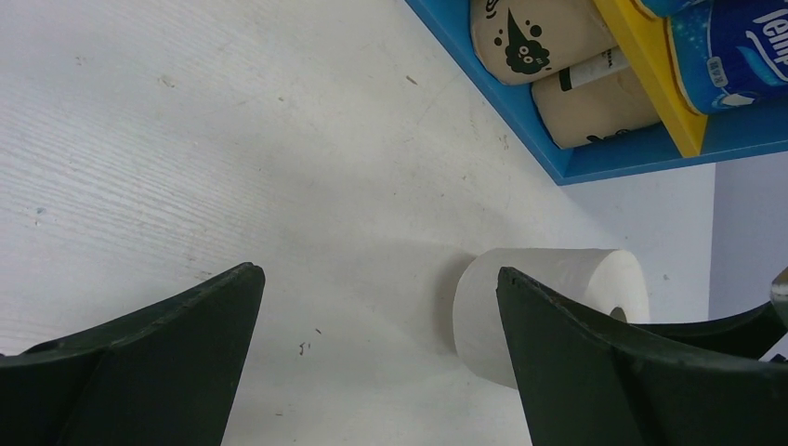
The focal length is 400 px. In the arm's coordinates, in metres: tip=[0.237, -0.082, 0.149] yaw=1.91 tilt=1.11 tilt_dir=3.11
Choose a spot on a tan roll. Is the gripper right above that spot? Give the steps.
Tan roll: at (534, 36)
Spot straight below the gripper: (259, 271)
Gap right in the picture ≈ 0.198 m
Gap up in the picture ≈ 0.198 m
Picture right, in the arm's axes = (cos(yaw), sin(yaw)) = (cos(1.91), sin(1.91)) = (-0.333, 0.943)
Picture up, in the arm's axes = (-sin(yaw), cos(yaw)) = (-0.943, -0.333)
Move = gap right × picture right + gap up × picture up = 0.198 × (-0.333, 0.943) + 0.198 × (-0.943, -0.333) = (-0.253, 0.121) m
Goal = tip + move = (0.237, -0.082) + (-0.253, 0.121) = (-0.016, 0.039) m
Distance to move = √((-0.253)² + 0.121²) = 0.280 m
Lined up (within 0.02 m)? 0.280 ≥ 0.02, so no
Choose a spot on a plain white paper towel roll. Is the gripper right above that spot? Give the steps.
Plain white paper towel roll: at (595, 276)
Spot straight below the gripper: (259, 271)
Gap right in the picture ≈ 0.164 m
Gap up in the picture ≈ -0.002 m
Picture right, in the arm's axes = (cos(yaw), sin(yaw)) = (cos(1.91), sin(1.91)) = (-0.333, 0.943)
Picture up, in the arm's axes = (-sin(yaw), cos(yaw)) = (-0.943, -0.333)
Move = gap right × picture right + gap up × picture up = 0.164 × (-0.333, 0.943) + (-0.002) × (-0.943, -0.333) = (-0.053, 0.155) m
Goal = tip + move = (0.237, -0.082) + (-0.053, 0.155) = (0.184, 0.073) m
Distance to move = √((-0.053)² + 0.155²) = 0.164 m
Lined up (within 0.02 m)? 0.164 ≥ 0.02, so no
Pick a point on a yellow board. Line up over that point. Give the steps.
Yellow board: at (641, 32)
Spot straight below the gripper: (259, 271)
Gap right in the picture ≈ 0.228 m
Gap up in the picture ≈ 0.177 m
Picture right, in the arm's axes = (cos(yaw), sin(yaw)) = (cos(1.91), sin(1.91)) = (-0.333, 0.943)
Picture up, in the arm's axes = (-sin(yaw), cos(yaw)) = (-0.943, -0.333)
Move = gap right × picture right + gap up × picture up = 0.228 × (-0.333, 0.943) + 0.177 × (-0.943, -0.333) = (-0.243, 0.156) m
Goal = tip + move = (0.237, -0.082) + (-0.243, 0.156) = (-0.006, 0.074) m
Distance to move = √((-0.243)² + 0.156²) = 0.289 m
Already lined up (within 0.02 m)? 0.289 ≥ 0.02, so no
